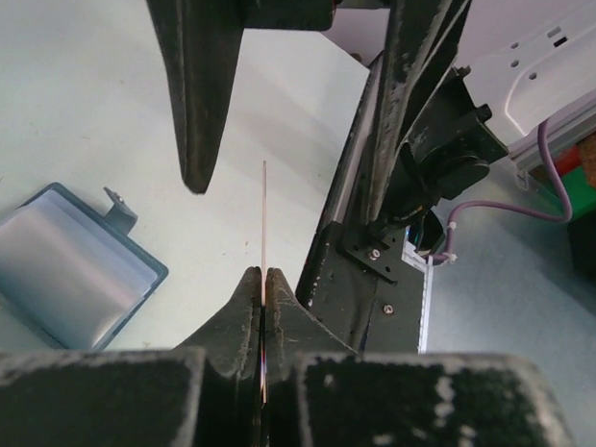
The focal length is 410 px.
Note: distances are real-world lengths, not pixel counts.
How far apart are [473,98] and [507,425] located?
0.356m

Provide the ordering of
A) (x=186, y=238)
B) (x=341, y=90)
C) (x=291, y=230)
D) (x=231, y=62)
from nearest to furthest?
(x=231, y=62)
(x=186, y=238)
(x=291, y=230)
(x=341, y=90)

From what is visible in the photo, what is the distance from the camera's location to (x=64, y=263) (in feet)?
0.811

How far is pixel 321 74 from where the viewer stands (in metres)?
0.541

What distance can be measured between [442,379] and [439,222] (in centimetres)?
50.6

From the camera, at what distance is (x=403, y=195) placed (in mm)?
415

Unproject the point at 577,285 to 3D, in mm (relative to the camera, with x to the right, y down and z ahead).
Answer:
(398, 90, 614)

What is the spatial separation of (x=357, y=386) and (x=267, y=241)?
1.080ft

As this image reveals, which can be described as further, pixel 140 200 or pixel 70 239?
pixel 140 200

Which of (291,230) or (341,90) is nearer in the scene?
(291,230)

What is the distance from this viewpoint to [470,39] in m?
0.628

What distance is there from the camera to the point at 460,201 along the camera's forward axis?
56.3cm

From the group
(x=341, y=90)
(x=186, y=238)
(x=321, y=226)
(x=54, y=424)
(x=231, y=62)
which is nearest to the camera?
(x=54, y=424)

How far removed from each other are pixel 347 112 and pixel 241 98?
0.153m

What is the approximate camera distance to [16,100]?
11.73 inches

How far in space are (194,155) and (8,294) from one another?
0.558 feet

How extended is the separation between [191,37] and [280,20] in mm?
57

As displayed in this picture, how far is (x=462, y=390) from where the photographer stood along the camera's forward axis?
33mm

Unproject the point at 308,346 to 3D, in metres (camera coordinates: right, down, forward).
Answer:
(0.002, 0.024, 0.080)

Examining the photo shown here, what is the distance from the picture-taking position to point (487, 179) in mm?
633

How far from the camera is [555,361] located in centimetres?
49.4

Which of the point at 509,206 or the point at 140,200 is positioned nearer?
the point at 140,200

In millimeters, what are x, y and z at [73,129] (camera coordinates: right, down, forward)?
(-176, -74, 312)
